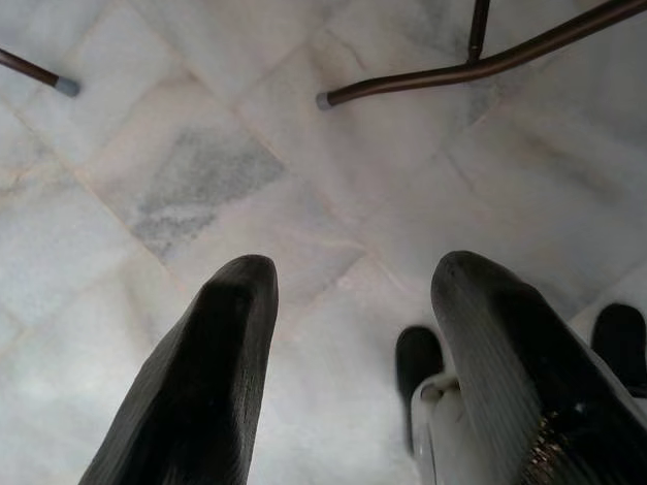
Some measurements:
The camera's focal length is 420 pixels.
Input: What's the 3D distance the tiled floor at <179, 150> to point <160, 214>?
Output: 0.109 meters.
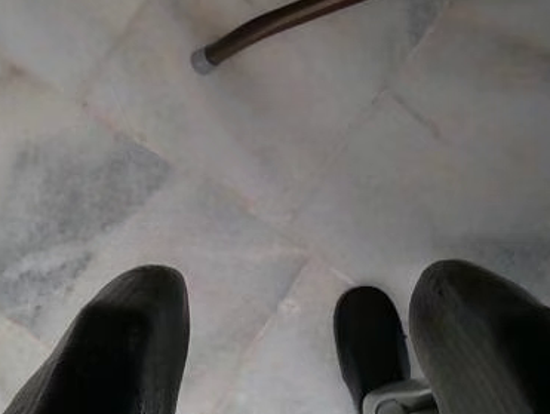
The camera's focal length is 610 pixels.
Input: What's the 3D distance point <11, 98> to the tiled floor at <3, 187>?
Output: 0.106 meters.
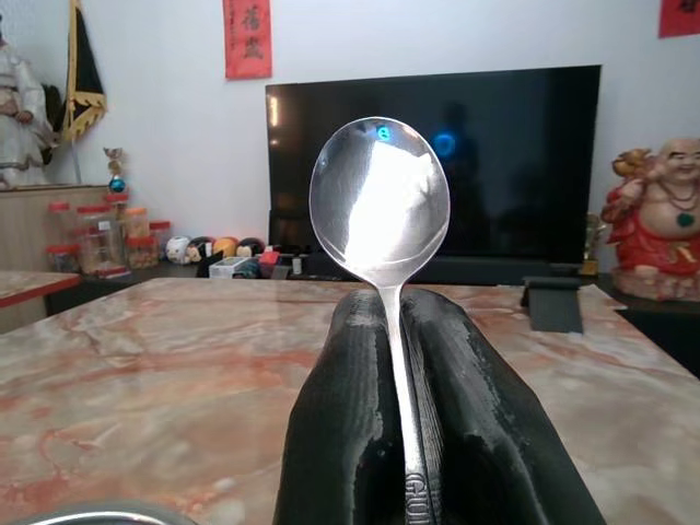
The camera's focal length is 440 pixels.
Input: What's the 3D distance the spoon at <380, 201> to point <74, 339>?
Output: 0.628 meters.
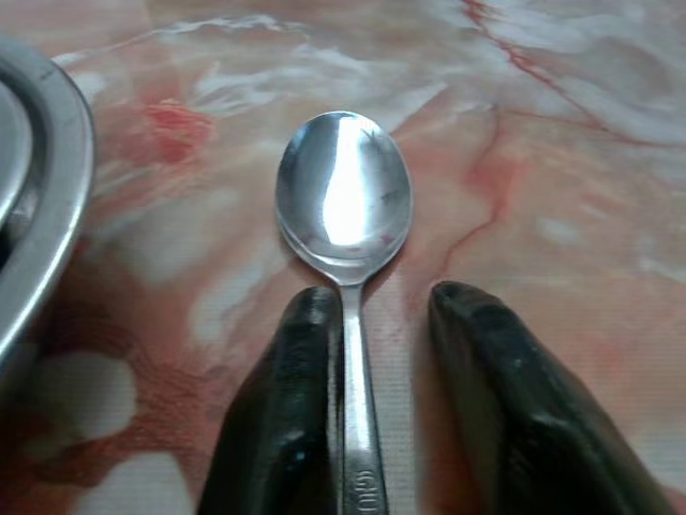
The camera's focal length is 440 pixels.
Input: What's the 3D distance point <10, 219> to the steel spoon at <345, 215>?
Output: 0.078 meters.
